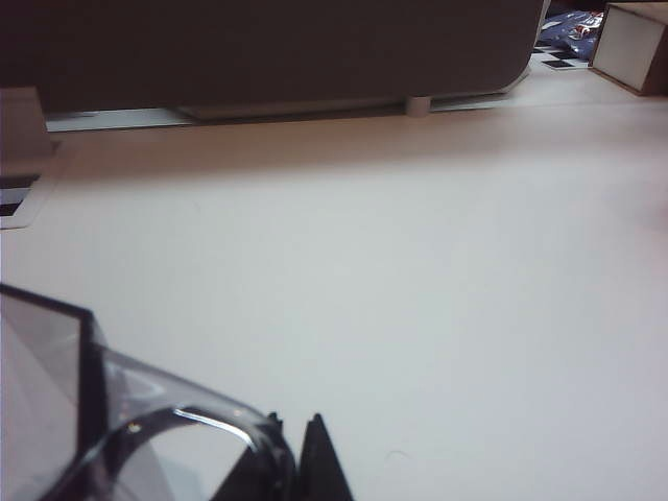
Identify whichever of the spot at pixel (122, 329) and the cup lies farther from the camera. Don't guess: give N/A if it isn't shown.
N/A

At which pixel can you see a small box, and how far away, in cm? Don't guess: give N/A if it isn't shown.
(631, 47), 52.2cm

